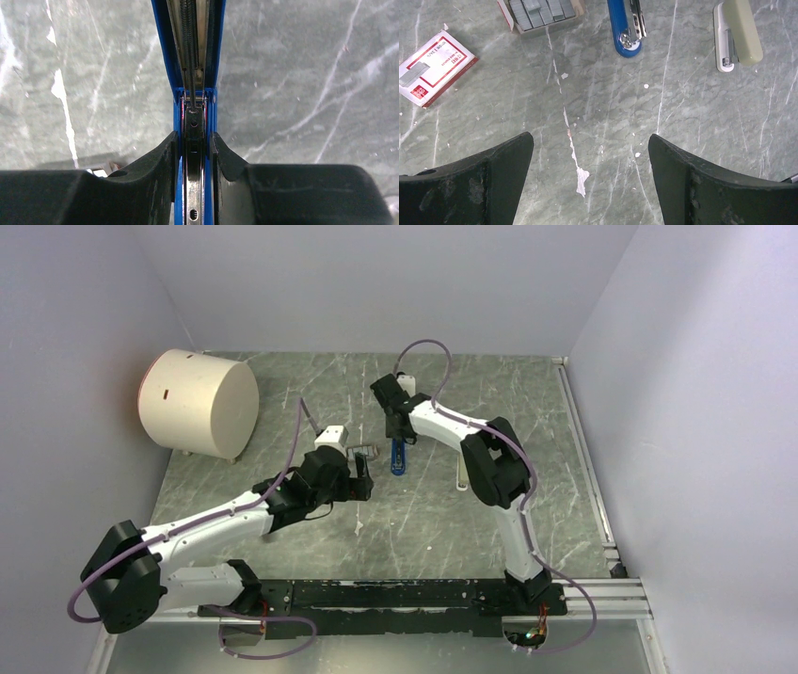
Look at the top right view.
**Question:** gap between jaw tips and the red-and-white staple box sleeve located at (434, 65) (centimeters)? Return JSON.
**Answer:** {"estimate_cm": 16.6}

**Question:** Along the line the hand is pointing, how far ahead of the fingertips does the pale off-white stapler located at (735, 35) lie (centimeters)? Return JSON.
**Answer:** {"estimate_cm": 18.9}

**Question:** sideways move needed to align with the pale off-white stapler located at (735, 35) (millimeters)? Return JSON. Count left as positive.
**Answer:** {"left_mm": -201}

